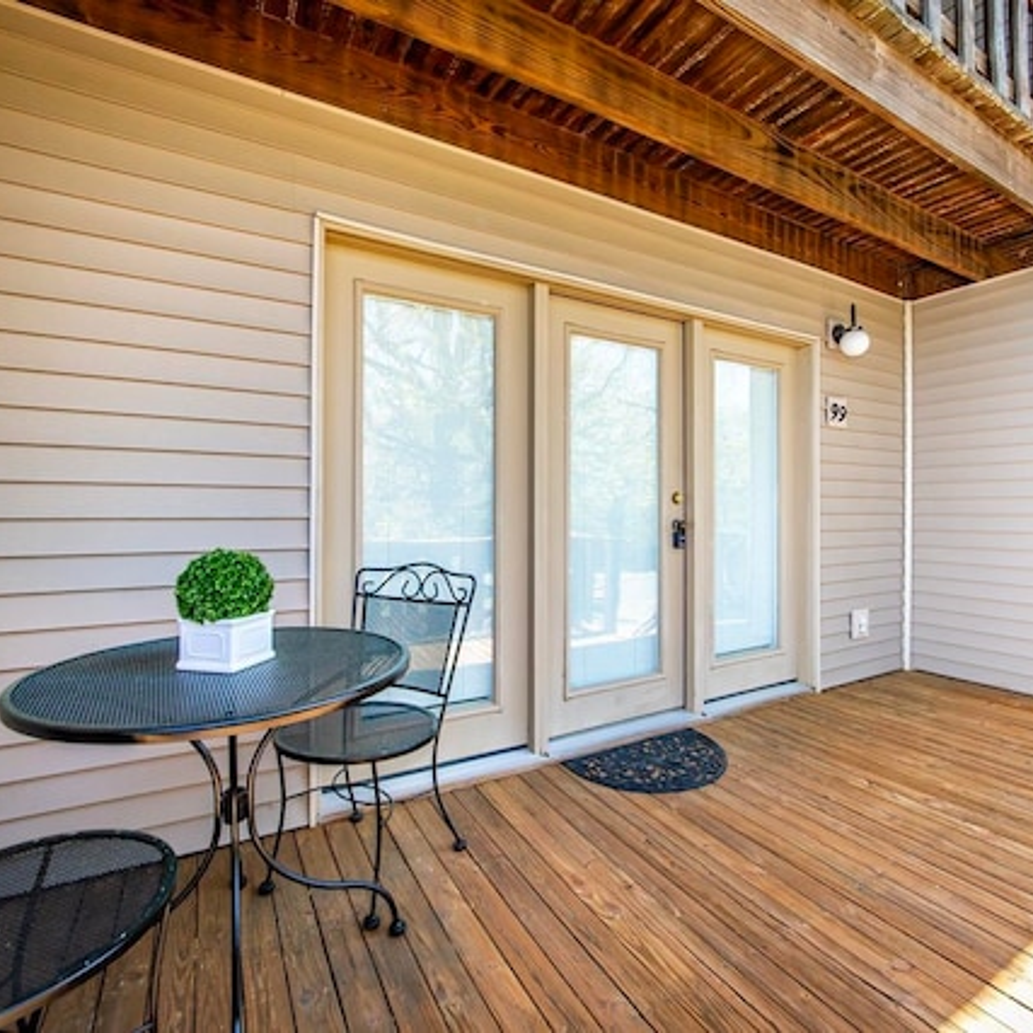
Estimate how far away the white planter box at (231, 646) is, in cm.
141.9
